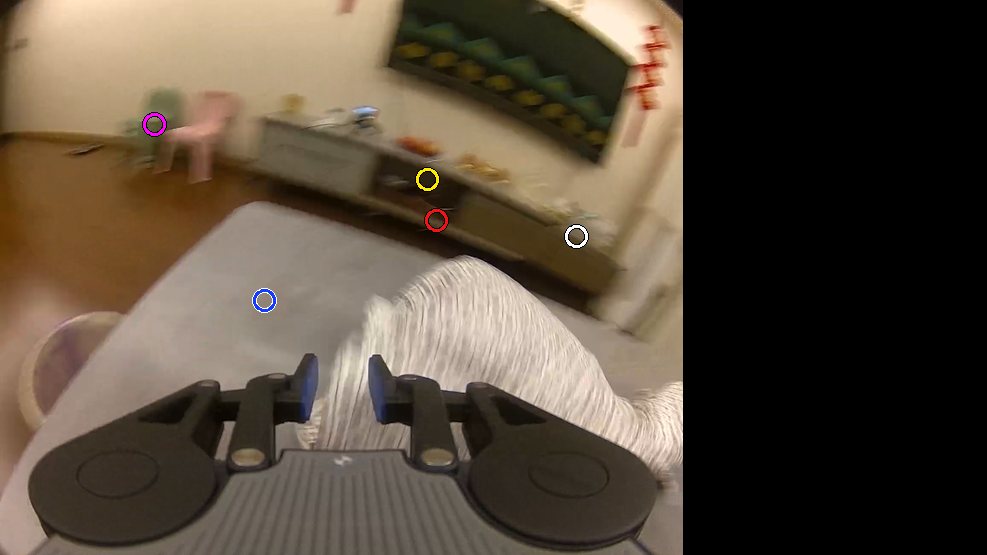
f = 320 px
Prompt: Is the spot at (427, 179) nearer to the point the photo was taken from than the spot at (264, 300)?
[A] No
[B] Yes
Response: [A] No

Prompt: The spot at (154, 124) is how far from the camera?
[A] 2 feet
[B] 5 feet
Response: [B] 5 feet

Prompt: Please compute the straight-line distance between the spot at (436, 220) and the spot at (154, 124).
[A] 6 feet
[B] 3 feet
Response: [A] 6 feet

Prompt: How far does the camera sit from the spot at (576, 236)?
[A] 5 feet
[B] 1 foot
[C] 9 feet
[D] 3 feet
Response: [A] 5 feet

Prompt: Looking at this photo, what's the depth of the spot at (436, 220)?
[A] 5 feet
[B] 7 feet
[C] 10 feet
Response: [A] 5 feet

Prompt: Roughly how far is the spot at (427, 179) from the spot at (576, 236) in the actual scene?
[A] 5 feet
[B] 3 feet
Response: [B] 3 feet

